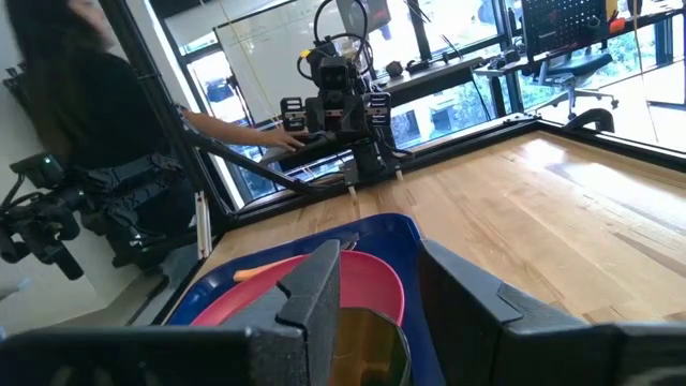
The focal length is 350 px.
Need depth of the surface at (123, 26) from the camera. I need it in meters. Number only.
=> 0.642
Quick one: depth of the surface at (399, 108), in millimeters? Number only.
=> 1165
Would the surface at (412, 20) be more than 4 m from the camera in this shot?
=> No
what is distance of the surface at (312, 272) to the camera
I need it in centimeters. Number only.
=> 7.9
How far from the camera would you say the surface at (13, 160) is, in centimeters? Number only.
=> 223.3
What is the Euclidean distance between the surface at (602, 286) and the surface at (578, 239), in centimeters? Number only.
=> 7.8
